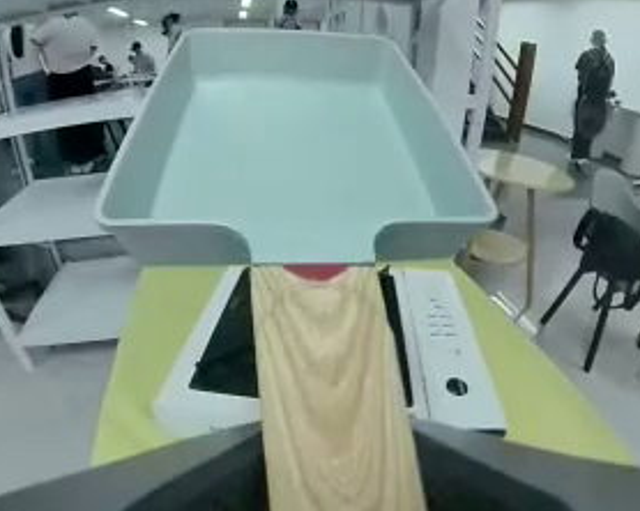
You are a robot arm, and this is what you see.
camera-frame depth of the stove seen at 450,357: 34.9 cm
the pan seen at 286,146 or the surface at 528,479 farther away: the pan seen at 286,146
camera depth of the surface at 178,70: 19.4 cm
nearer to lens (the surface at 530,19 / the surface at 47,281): the surface at 47,281
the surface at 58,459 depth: 100.1 cm
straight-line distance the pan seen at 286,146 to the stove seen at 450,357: 28.1 cm
